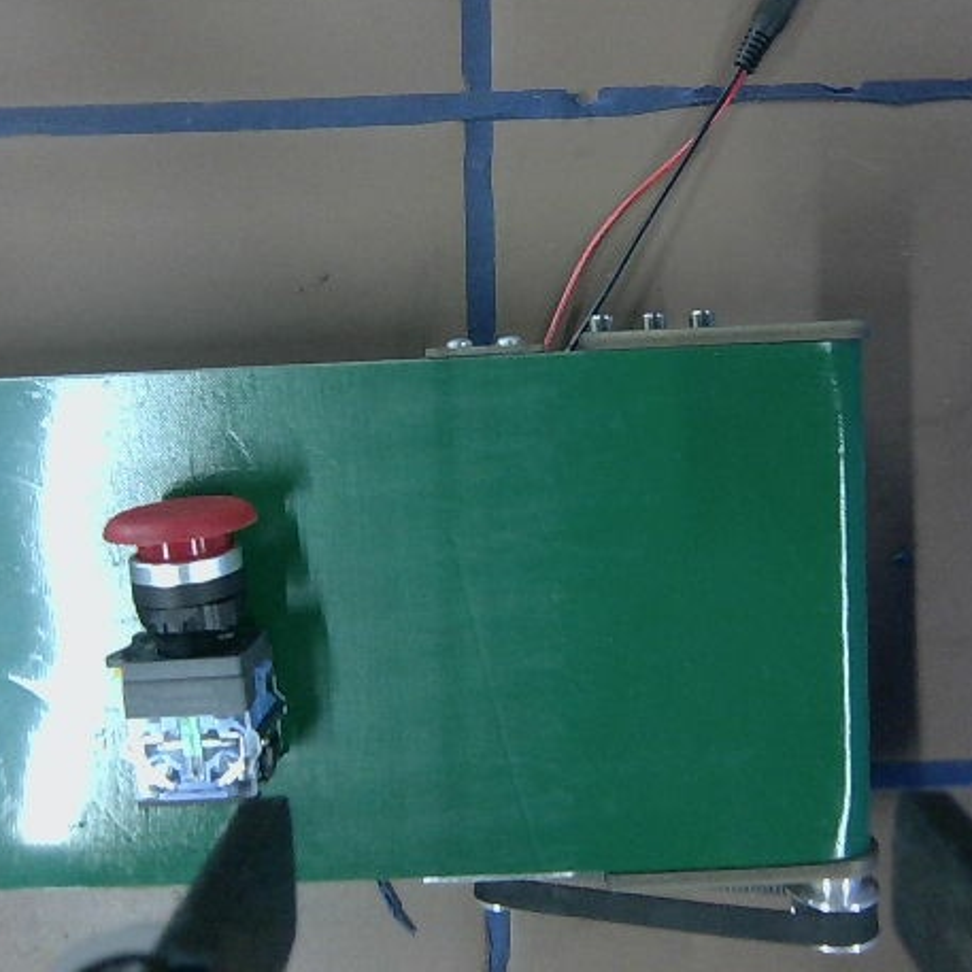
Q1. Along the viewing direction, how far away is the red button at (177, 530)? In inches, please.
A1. The depth of the red button at (177, 530) is 10.6 inches.

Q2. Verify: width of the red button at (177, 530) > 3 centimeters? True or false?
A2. false

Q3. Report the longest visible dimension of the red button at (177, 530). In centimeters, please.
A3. Taking its longest dimension, the red button at (177, 530) measures about 3.8 centimeters.

